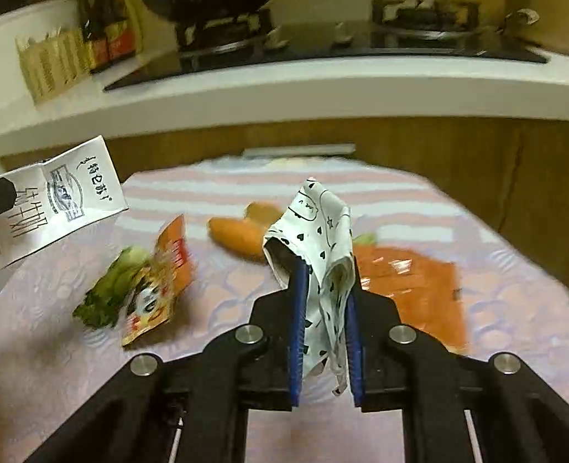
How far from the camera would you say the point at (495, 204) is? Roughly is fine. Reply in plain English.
The camera is separated from the point at (495, 204) by 428 millimeters.
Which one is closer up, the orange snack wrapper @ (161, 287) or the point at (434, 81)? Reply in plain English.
Of the orange snack wrapper @ (161, 287) and the point at (434, 81), the shallower in depth is the orange snack wrapper @ (161, 287).
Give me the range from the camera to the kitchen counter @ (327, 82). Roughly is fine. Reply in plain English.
Along the camera's viewing axis, the kitchen counter @ (327, 82) is 351 millimeters out.
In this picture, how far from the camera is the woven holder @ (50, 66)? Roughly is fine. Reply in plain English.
From the viewpoint of this photo, the woven holder @ (50, 66) is 604 millimeters away.
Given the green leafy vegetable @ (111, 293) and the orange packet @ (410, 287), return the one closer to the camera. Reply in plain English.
Between the green leafy vegetable @ (111, 293) and the orange packet @ (410, 287), the one that comes first in depth is the orange packet.
